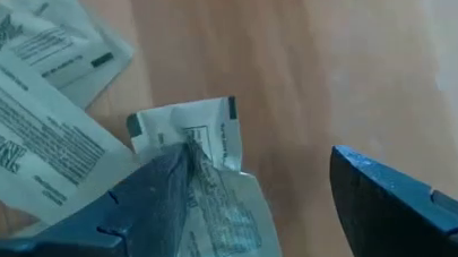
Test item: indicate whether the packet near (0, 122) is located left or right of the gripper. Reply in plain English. From what I can see, left.
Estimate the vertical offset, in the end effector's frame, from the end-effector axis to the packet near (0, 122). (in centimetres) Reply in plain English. Should be 0.9 centimetres up.
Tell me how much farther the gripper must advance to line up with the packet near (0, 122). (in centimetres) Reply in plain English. 0.5 centimetres ahead.
